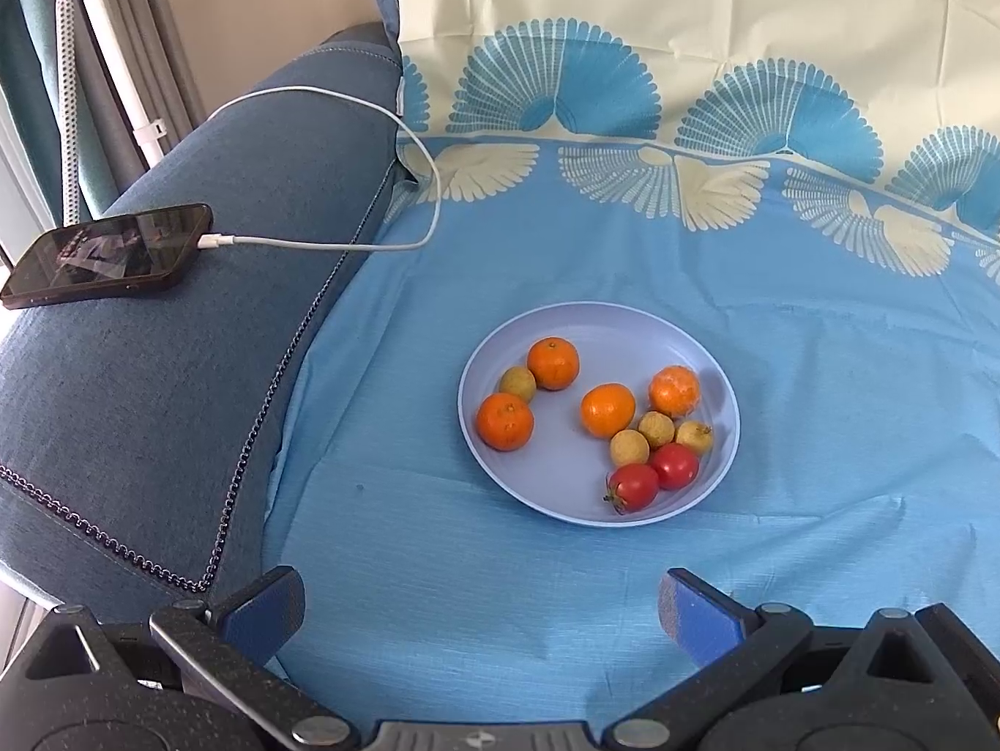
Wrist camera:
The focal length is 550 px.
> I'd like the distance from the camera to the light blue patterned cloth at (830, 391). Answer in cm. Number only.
38.1
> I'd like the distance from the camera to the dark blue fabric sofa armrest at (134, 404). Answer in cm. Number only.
24.7
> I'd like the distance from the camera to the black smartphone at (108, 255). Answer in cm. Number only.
26.7
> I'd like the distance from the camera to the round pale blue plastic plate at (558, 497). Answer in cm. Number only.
34.1
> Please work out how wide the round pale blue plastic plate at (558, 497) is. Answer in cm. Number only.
19.5
